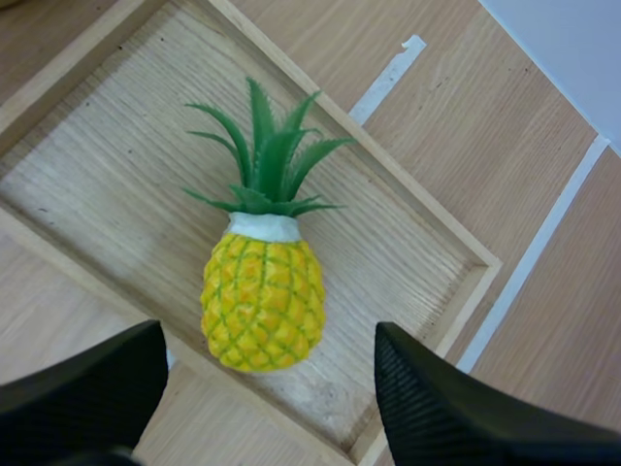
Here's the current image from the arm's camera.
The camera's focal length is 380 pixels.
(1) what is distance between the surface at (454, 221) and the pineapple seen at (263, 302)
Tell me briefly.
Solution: I get 13.6 cm.
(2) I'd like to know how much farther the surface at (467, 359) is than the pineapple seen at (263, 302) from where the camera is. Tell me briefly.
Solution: I'd say 10.0 cm.
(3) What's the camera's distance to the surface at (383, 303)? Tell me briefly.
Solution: The depth is 23.4 cm.
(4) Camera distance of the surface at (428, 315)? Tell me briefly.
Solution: Roughly 24.2 cm.
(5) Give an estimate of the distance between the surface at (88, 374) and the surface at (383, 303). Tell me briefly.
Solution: Around 18.1 cm, point to point.
